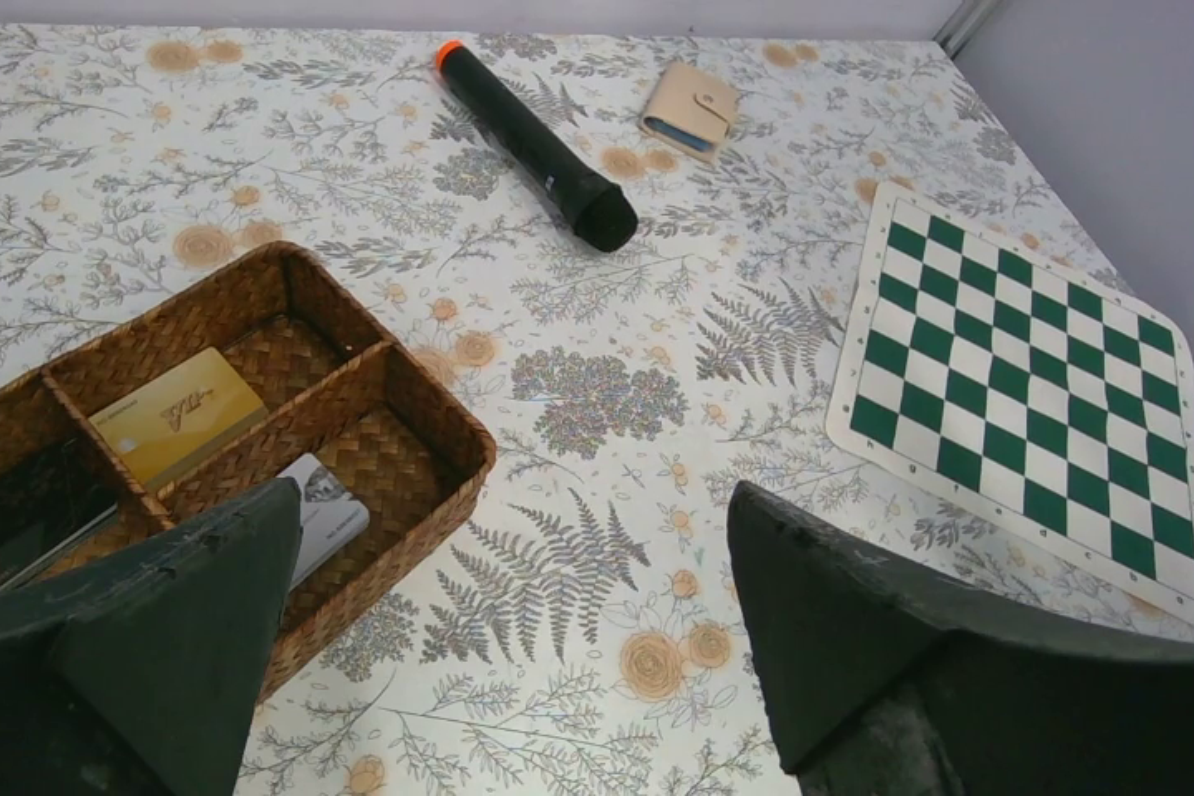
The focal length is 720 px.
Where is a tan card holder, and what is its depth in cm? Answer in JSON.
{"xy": [689, 116], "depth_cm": 66.0}
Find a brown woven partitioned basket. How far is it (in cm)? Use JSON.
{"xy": [362, 410], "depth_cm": 44.7}
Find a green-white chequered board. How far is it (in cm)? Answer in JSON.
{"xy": [1015, 382], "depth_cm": 60.7}
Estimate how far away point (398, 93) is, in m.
0.617
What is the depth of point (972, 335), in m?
0.623
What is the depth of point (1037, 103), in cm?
79.3
